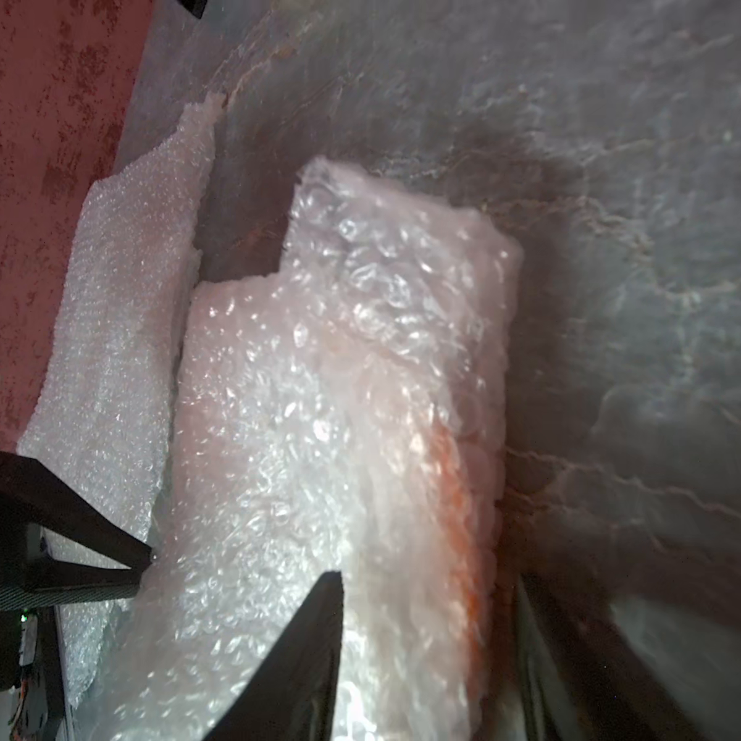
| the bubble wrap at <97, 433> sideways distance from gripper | 0.247 metres left |
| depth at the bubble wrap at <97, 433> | 0.313 metres |
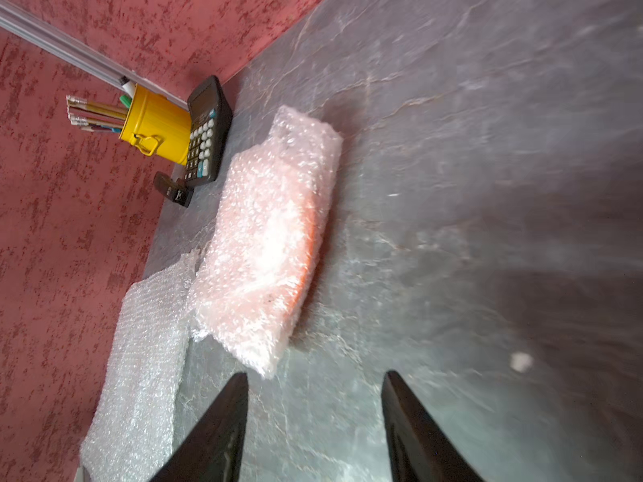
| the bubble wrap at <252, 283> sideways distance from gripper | 0.044 metres left |
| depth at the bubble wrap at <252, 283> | 0.196 metres |
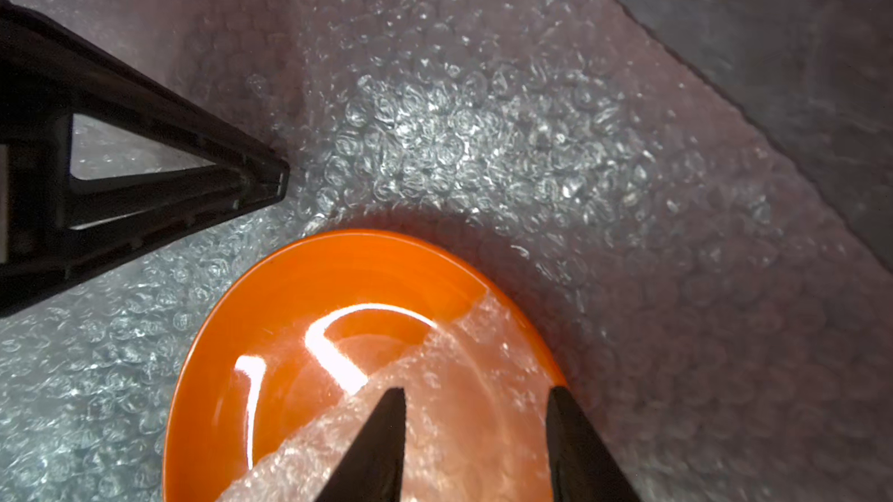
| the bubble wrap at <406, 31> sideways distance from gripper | 0.027 metres left |
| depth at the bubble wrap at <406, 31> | 0.155 metres |
